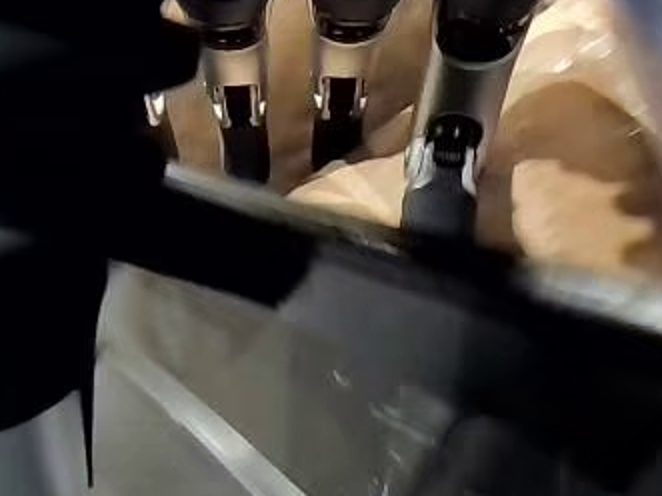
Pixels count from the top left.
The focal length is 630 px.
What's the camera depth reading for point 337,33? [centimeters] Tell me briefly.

Looks like 12.9 cm.

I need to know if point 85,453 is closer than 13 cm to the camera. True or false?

true

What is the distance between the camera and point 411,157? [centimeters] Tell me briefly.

Roughly 13.2 cm from the viewpoint.

